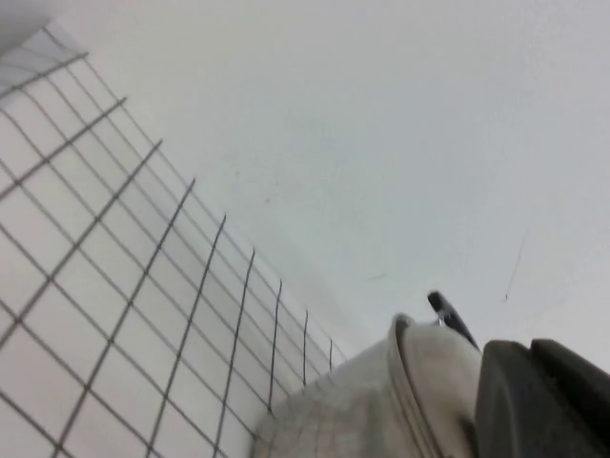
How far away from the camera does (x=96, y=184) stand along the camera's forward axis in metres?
0.420

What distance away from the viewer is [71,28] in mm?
517

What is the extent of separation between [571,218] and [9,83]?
1.811ft

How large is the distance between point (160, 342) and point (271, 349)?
0.159 meters

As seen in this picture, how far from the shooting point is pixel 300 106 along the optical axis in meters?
0.557

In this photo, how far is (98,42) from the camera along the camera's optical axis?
52.4 cm

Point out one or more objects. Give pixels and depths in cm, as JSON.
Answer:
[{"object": "lid", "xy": [438, 367], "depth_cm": 34.5}]

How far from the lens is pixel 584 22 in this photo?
1.722ft

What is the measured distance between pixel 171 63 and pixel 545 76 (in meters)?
0.355

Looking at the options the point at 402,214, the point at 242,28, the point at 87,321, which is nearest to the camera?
the point at 87,321

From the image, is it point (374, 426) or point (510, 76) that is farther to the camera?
point (510, 76)

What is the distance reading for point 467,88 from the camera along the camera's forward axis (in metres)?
0.553

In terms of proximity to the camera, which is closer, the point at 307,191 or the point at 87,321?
the point at 87,321

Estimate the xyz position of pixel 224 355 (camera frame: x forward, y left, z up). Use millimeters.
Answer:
(447, 64, -97)

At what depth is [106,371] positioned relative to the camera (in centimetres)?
32.5

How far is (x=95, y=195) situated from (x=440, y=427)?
27.9cm

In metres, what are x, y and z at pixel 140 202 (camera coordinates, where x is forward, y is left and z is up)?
(0.463, 0.134, 0.023)

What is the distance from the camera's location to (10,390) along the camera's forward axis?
264 mm
